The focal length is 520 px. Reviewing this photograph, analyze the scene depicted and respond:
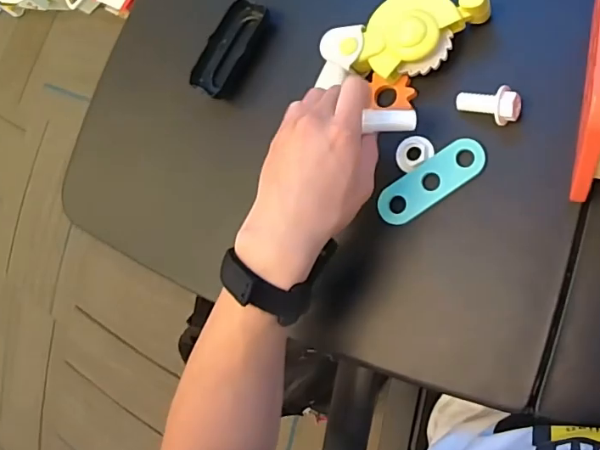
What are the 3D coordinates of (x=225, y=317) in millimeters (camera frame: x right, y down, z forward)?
(-56, 67, 377)

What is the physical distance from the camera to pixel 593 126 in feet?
0.81

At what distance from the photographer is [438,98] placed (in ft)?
1.46

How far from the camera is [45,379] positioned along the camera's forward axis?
1.72 m

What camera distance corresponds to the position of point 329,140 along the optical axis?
360mm

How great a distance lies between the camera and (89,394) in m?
1.65

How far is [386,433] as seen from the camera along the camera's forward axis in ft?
2.21

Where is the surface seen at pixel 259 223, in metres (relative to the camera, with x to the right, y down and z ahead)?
(-0.029, -0.001, 0.377)

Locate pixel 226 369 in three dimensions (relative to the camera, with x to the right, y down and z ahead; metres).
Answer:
(-0.058, 0.106, 0.372)

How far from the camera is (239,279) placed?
36.7cm

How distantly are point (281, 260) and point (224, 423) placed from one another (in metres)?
0.14

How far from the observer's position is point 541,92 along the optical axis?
1.316 feet

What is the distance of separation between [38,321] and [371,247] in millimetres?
1733

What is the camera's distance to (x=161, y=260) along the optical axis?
0.58 meters
